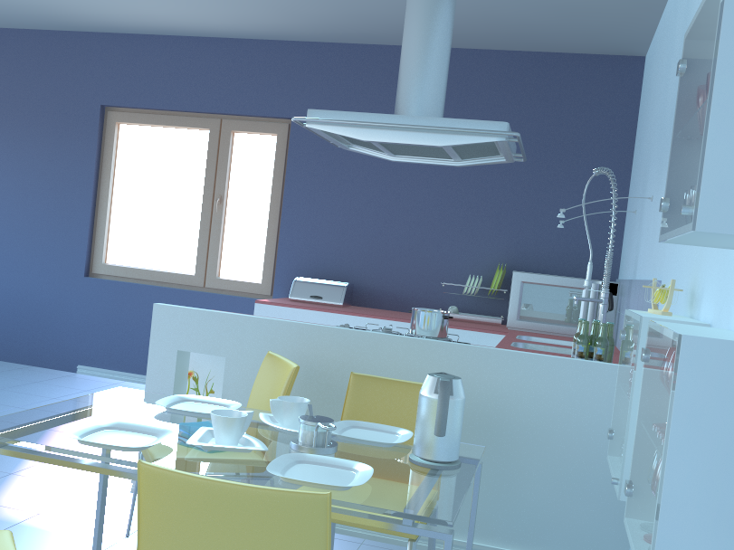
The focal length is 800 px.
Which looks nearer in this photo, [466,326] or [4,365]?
[466,326]

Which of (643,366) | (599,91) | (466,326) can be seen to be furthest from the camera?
(599,91)

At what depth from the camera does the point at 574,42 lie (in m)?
4.84

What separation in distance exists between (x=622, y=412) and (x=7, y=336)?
518cm

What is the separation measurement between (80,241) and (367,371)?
139 inches

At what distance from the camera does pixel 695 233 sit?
4.52 feet

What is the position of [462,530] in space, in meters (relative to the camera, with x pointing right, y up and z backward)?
(0.36, -0.97, -3.03)

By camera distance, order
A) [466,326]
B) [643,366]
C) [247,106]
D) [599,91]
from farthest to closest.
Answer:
[247,106]
[599,91]
[466,326]
[643,366]

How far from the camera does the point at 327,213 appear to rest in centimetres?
544

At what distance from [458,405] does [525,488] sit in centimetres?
116

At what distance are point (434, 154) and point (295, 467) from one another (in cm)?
198

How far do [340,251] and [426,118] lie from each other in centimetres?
241

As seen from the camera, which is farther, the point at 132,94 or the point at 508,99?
the point at 132,94

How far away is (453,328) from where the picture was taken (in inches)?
183

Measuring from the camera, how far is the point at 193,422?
7.12 feet

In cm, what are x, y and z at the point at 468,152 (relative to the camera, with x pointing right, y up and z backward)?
(43, 52, -342)

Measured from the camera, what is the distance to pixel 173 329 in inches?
130

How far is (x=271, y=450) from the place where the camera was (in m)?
1.96

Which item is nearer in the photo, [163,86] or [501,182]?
[501,182]

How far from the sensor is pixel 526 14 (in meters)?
4.43

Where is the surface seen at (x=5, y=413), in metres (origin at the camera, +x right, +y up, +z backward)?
(-2.01, -0.77, -4.43)

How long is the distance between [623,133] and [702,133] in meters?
3.87

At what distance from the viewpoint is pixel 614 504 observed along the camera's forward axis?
2900mm
